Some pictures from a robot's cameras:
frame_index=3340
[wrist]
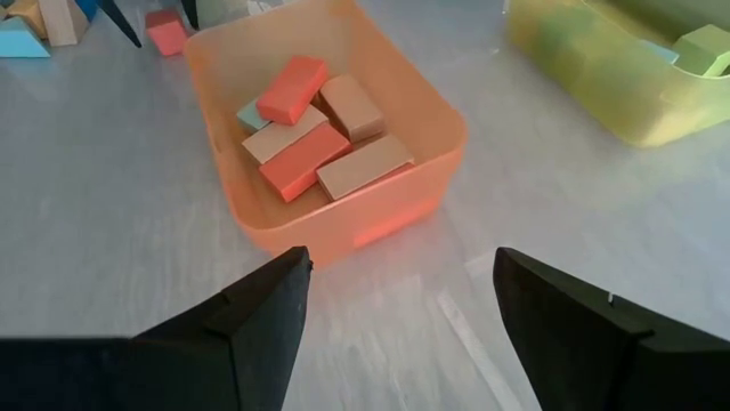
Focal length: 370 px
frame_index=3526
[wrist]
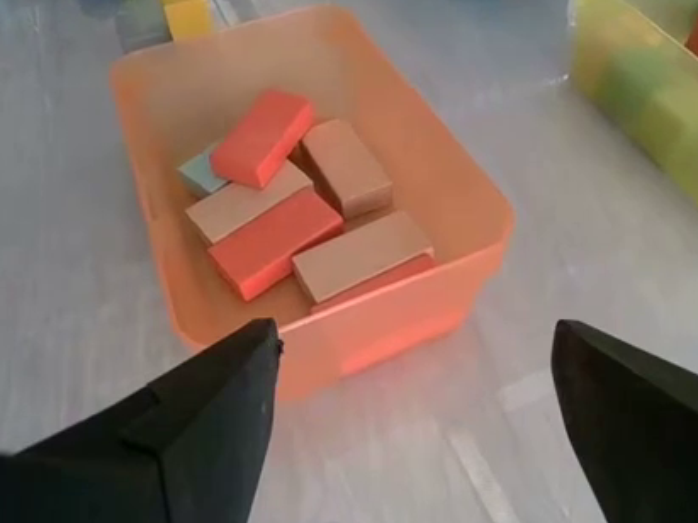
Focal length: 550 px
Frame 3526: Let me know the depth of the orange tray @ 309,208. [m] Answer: 0.272 m, roughly.
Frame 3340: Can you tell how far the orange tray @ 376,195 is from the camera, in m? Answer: The depth is 0.184 m.
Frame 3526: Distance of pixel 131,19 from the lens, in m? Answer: It's 0.431 m away.
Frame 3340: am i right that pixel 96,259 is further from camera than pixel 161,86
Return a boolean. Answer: False
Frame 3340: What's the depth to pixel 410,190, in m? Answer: Roughly 0.195 m from the viewpoint.
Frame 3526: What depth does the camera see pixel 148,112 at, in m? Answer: Roughly 0.287 m from the viewpoint.
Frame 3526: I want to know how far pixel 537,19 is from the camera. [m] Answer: Its depth is about 0.402 m.
